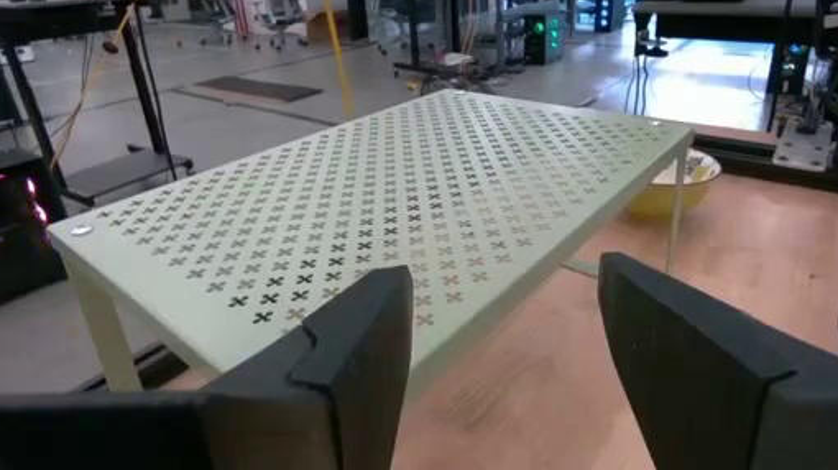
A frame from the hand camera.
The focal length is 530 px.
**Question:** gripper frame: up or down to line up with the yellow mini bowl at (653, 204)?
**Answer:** down

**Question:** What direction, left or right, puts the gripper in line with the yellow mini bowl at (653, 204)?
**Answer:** right

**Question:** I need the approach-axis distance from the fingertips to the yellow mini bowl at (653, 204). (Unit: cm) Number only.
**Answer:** 36.7

